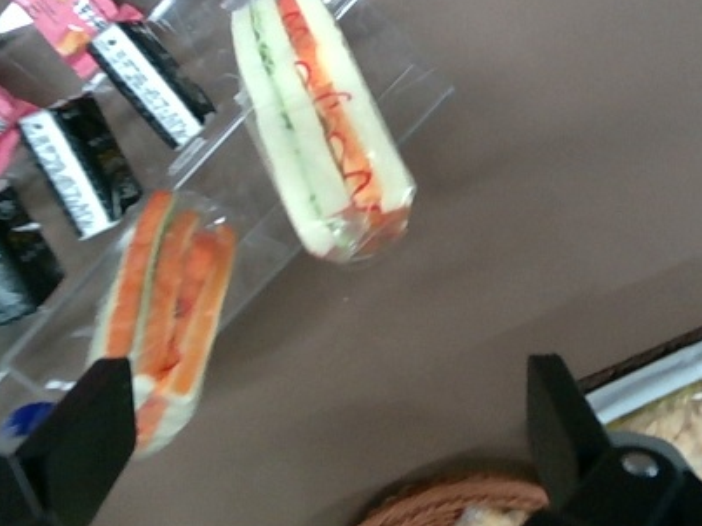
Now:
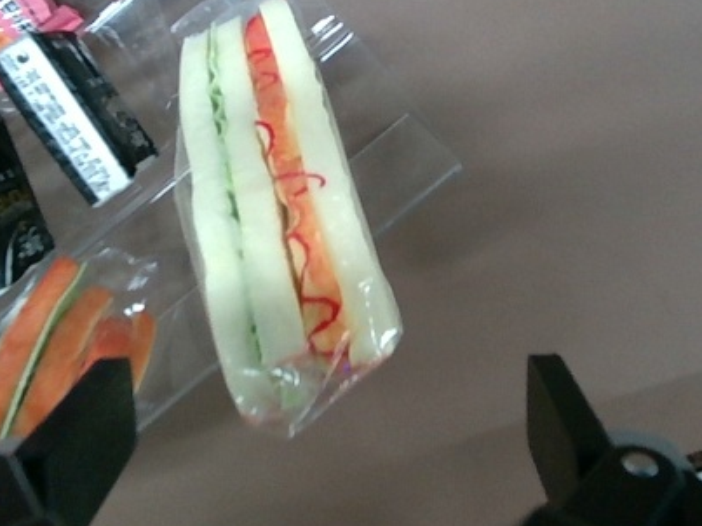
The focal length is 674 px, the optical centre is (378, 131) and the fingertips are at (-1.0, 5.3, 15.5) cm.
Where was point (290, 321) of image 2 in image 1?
[337, 189]
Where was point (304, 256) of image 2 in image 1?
[342, 146]
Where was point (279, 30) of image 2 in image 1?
out of view
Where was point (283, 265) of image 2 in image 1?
[328, 155]
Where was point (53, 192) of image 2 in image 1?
[138, 148]
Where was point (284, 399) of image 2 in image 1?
[339, 241]
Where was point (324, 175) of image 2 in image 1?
[350, 92]
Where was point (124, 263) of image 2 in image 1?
[201, 200]
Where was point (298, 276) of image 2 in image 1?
[339, 160]
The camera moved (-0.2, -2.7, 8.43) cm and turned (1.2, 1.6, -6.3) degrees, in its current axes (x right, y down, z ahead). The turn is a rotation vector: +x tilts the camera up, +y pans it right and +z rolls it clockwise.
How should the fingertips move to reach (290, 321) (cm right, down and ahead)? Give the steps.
Match in image 1: (337, 189)
Lens distortion: small
With the camera's turn undone = (337, 189) rotated by (-1.2, -1.6, 6.3) degrees = (311, 197)
Shift in y = 197 − 321 = -124 px
Pixels from centre = 197 − 131 = 66 px
Depth = (focal length × move down − pixels from centre × move ahead) ÷ shift = (674 × (-2.7) − 66 × 8.43) ÷ (-124) = (-1819.8 − 556.38) ÷ (-124) = -2376.18 ÷ (-124) = 19.2 cm
Right of the camera = (x − centre x) × depth ÷ focal length = (290 − 378) × 19.2 ÷ 674 = -2.5 cm
Down from the camera = (y − centre y) × depth ÷ focal length = (321 − 131) × 19.2 ÷ 674 = 5.4 cm
From the fingertips = (right, down, depth) − fingertips = (-2.5, 5.4, 19.2) − (-1.0, 5.3, 15.5) = (-1.5, 0.1, 3.7) cm
Between the fingers? no
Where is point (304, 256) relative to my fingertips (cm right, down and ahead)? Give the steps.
Match in image 1: (342, 146)
Lens distortion: small
With the camera's turn undone = (342, 146) rotated by (-1.2, -1.6, 6.3) degrees = (321, 155)
Shift in y = 155 − 256 = -101 px
Pixels from centre = 155 − 131 = 24 px
Depth = (focal length × move down − pixels from centre × move ahead) ÷ shift = (674 × (-2.7) − 24 × 8.43) ÷ (-101) = (-1819.8 − 202.32) ÷ (-101) = -2022.12 ÷ (-101) = 20.0 cm
Right of the camera = (x − centre x) × depth ÷ focal length = (304 − 378) × 20.0 ÷ 674 = -2.2 cm
Down from the camera = (y − centre y) × depth ÷ focal length = (256 − 131) × 20.0 ÷ 674 = 3.7 cm
From the fingertips = (right, down, depth) − fingertips = (-2.2, 3.7, 20.0) − (-1.0, 5.3, 15.5) = (-1.2, -1.6, 4.5) cm
Between the fingers? no
